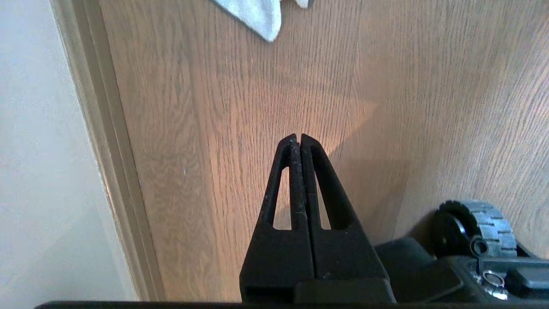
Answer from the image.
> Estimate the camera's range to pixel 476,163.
About 49.7 centimeters from the camera.
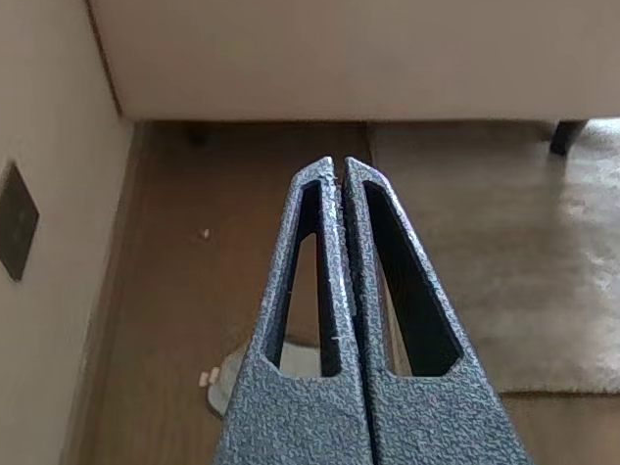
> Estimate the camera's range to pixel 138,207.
About 103.7 centimeters from the camera.
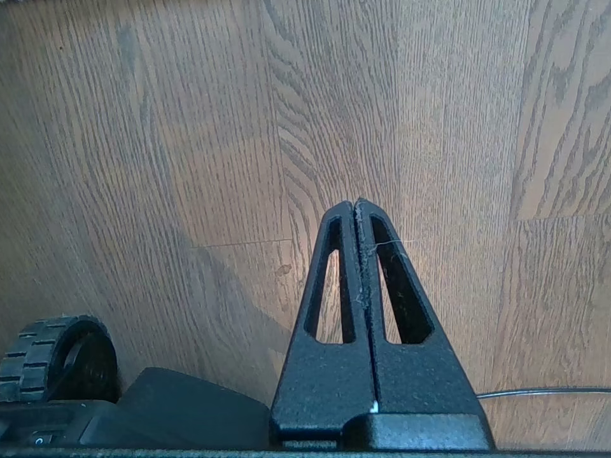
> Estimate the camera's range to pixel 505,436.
About 58.0 centimeters from the camera.
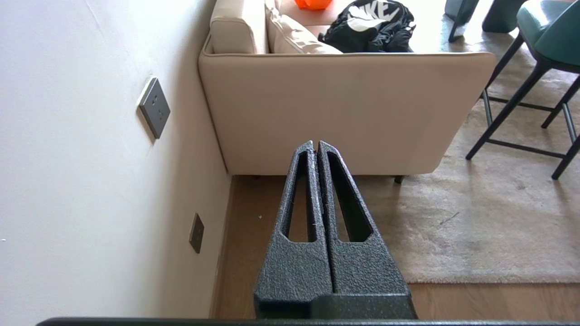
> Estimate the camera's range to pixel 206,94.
About 88.2 centimeters from the camera.
